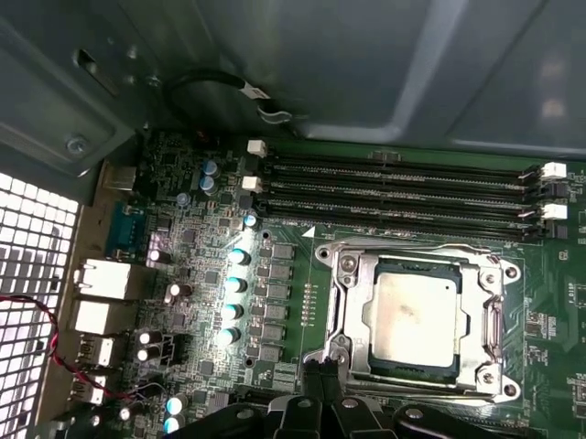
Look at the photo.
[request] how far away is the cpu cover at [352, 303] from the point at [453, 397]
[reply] 6.4 centimeters.
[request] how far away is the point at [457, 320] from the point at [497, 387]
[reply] 3.4 centimeters.
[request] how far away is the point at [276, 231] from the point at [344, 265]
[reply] 4.1 centimeters.
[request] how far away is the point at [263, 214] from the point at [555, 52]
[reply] 13.7 centimeters.
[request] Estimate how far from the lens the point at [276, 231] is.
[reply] 19.7 centimeters.
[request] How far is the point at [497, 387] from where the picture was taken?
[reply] 16.7 centimeters.
